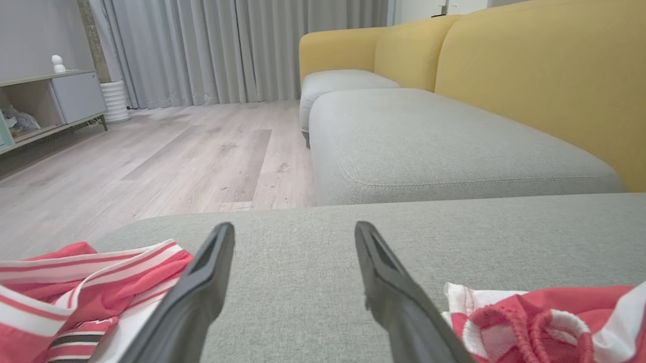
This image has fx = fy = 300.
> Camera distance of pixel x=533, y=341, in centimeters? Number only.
15.5
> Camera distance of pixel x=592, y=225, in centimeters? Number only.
34.0
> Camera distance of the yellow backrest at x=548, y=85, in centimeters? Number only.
87.3
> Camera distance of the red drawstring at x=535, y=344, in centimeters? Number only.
15.2
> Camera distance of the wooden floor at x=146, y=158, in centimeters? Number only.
177.9
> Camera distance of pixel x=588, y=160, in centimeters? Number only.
65.0
